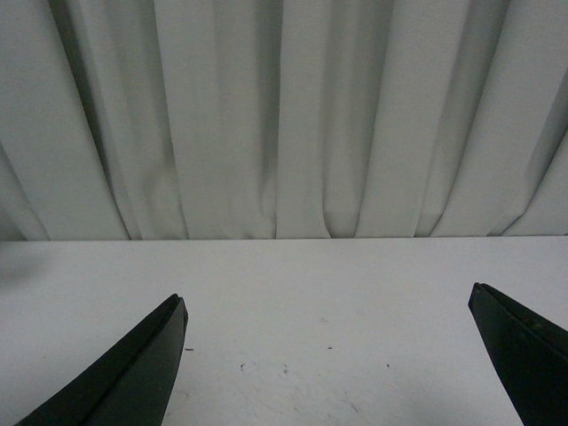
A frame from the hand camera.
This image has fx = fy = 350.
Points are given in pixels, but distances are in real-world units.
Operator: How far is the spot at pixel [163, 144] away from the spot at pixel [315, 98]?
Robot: 218 mm.
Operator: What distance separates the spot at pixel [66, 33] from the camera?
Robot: 426 mm.
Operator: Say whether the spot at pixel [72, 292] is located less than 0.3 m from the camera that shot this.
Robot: No.
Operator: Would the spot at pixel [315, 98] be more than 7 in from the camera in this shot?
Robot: Yes.
